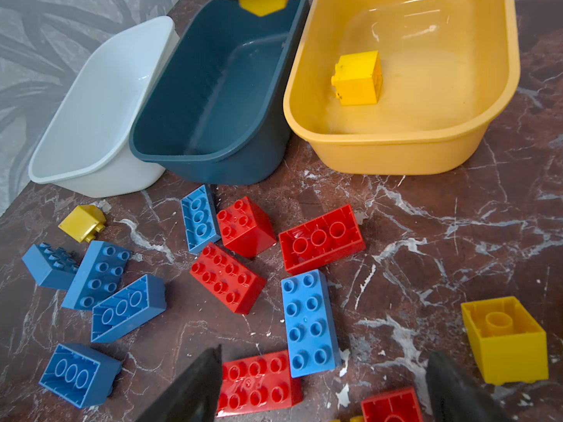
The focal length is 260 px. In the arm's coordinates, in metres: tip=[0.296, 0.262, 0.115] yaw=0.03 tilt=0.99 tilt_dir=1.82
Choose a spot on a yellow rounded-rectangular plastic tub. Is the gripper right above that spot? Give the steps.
Yellow rounded-rectangular plastic tub: at (439, 25)
Spot straight below the gripper: (365, 360)
Error right in the picture ≈ 0.108 m
Error up in the picture ≈ 0.294 m
Picture right, in the arm's axes = (cos(yaw), sin(yaw)) = (cos(0.03), sin(0.03)) = (1.000, 0.030)
Picture up, in the arm's axes = (-sin(yaw), cos(yaw)) = (-0.030, 1.000)
Move = error right * picture right + error up * picture up = 0.108 * (1.000, 0.030) + 0.294 * (-0.030, 1.000) = (0.099, 0.297) m
Target = tip + move = (0.296, 0.262) + (0.099, 0.297) = (0.395, 0.559) m
Length of the move = sqrt(0.099^2 + 0.297^2) = 0.313 m
Lined up (within 0.02 m)? 0.313 >= 0.02, so no
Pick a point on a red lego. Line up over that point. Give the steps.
Red lego: at (323, 240)
Spot straight below the gripper: (365, 360)
Error right in the picture ≈ -0.026 m
Error up in the picture ≈ 0.082 m
Picture right, in the arm's axes = (cos(yaw), sin(yaw)) = (cos(0.03), sin(0.03)) = (1.000, 0.030)
Picture up, in the arm's axes = (-sin(yaw), cos(yaw)) = (-0.030, 1.000)
Move = error right * picture right + error up * picture up = -0.026 * (1.000, 0.030) + 0.082 * (-0.030, 1.000) = (-0.028, 0.081) m
Target = tip + move = (0.296, 0.262) + (-0.028, 0.081) = (0.268, 0.343) m
Length of the move = sqrt((-0.028)^2 + 0.081^2) = 0.086 m
Already lined up (within 0.02 m)? 0.086 >= 0.02, so no
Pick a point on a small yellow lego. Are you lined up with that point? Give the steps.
Small yellow lego: at (357, 79)
Spot straight below the gripper: (365, 360)
Error right in the picture ≈ 0.019 m (measured in the arm's xy plane; from this camera angle, the point appears left of the landing spot)
Error up in the picture ≈ 0.217 m
Picture right, in the arm's axes = (cos(yaw), sin(yaw)) = (cos(0.03), sin(0.03)) = (1.000, 0.030)
Picture up, in the arm's axes = (-sin(yaw), cos(yaw)) = (-0.030, 1.000)
Move = error right * picture right + error up * picture up = 0.019 * (1.000, 0.030) + 0.217 * (-0.030, 1.000) = (0.012, 0.218) m
Target = tip + move = (0.296, 0.262) + (0.012, 0.218) = (0.308, 0.480) m
Length of the move = sqrt(0.012^2 + 0.218^2) = 0.218 m
Lined up (within 0.02 m)? 0.218 >= 0.02, so no
